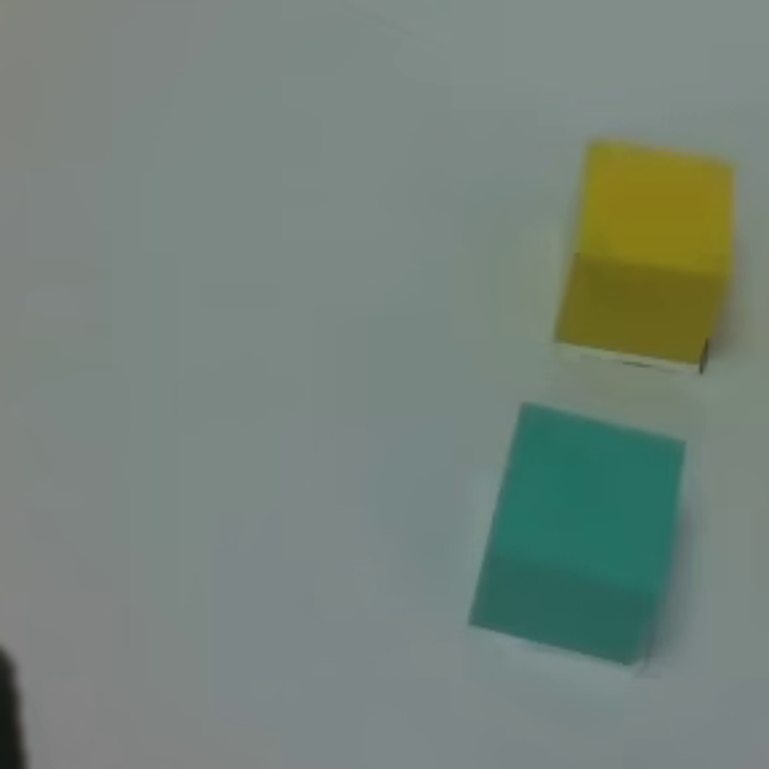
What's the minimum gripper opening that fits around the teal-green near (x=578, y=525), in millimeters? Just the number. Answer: 41
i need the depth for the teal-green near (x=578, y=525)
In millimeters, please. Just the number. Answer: 357
